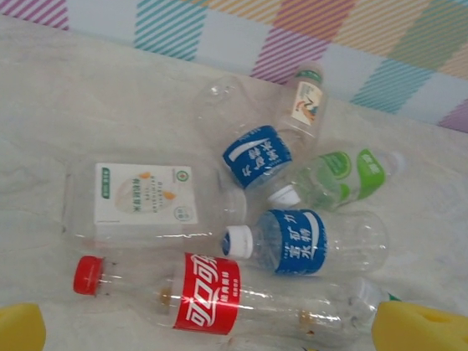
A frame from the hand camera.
Would packing the white-labelled bottle seen at (147, 195) away shrink the tally of items left of the gripper in the camera's view?
[a] yes
[b] no
Answer: a
If the image were rotated by 180 degrees, would the white-labelled bottle seen at (147, 195) lie to the left or right of the green bottle seen at (344, 172)?
[a] right
[b] left
Answer: a
Suppose the gripper picks items starting from the bottom of the frame and working up. Which of the green bottle seen at (344, 172) or the red-capped cola bottle seen at (206, 304) does it pick second?
[a] the green bottle
[b] the red-capped cola bottle
Answer: a
If the gripper must move toward the white-capped blue bottle seen at (302, 243), should it shift right or left in this view?
[a] left
[b] right
Answer: b
If a tag for the gripper must sit beside it facing the green bottle seen at (344, 172), should it go on the gripper's right or left side?
[a] left
[b] right
Answer: b
If you swept your eyes down from the top edge of the picture, which of the red-capped cola bottle seen at (206, 304) or the green bottle seen at (344, 172) would you come to first?
[a] the red-capped cola bottle
[b] the green bottle
Answer: b
